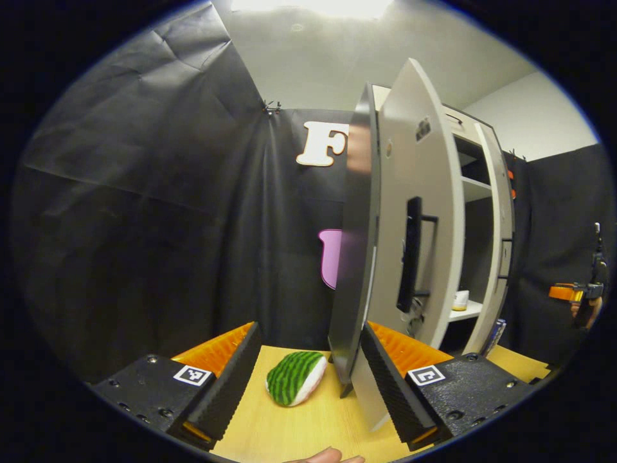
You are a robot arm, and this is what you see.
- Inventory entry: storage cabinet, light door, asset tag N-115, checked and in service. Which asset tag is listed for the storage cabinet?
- N-115
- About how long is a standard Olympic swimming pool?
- 50 metres
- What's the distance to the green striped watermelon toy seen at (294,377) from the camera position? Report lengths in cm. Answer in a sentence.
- The z-distance from the camera to the green striped watermelon toy seen at (294,377) is 40.2 cm.
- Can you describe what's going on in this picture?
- A two-jawed gripper with orange and black fingers is held over a light wooden surface in front of a cabinet with its door open. A green and white striped object rests between the jaws, and dark sheeting with letter cut-outs covers the wall behind.
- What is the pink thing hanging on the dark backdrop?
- It looks like a pink cut-out shaped like the letter J, partly hidden by the cabinet.
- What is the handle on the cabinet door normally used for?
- It is normally used for pulling the door open and pushing it closed.
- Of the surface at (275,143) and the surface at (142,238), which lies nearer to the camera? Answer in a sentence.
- The nearer to the camera, of the surface at (275,143) and the surface at (142,238), is the surface at (142,238).
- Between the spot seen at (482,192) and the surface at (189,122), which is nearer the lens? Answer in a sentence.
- Of the surface at (189,122) and the spot seen at (482,192), the one in front from the camera's view is the surface at (189,122).
